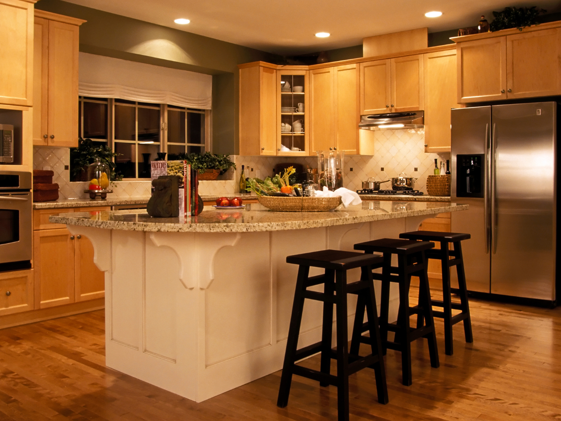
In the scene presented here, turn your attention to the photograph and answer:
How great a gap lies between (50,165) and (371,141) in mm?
3432

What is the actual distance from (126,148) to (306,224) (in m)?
3.73

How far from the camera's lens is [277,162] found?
7.09 metres

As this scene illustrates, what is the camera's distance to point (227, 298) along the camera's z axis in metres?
2.75

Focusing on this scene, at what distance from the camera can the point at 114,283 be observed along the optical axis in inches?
118

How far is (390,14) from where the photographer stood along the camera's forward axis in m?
5.29

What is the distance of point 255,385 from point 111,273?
980mm

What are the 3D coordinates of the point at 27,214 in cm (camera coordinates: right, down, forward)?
(-183, 3, 399)

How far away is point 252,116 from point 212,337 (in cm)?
404

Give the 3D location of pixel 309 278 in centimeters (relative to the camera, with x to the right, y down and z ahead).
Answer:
(14, 32, 269)

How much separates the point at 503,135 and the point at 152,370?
3.50 metres

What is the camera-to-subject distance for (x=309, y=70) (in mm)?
6522

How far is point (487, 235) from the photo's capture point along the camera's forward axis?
4872 mm

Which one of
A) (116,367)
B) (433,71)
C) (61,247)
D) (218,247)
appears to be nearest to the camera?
(218,247)

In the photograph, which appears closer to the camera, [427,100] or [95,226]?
[95,226]

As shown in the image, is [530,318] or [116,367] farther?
[530,318]

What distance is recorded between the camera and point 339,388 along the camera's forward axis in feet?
7.82

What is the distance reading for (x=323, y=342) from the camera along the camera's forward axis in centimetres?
275

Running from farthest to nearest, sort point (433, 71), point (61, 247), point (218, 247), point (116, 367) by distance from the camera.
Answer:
point (433, 71) → point (61, 247) → point (116, 367) → point (218, 247)

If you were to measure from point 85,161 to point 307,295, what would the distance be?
322cm

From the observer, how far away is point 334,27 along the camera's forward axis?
18.8ft

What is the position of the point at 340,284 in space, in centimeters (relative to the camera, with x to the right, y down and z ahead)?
(26, 32, 241)

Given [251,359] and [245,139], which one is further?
[245,139]
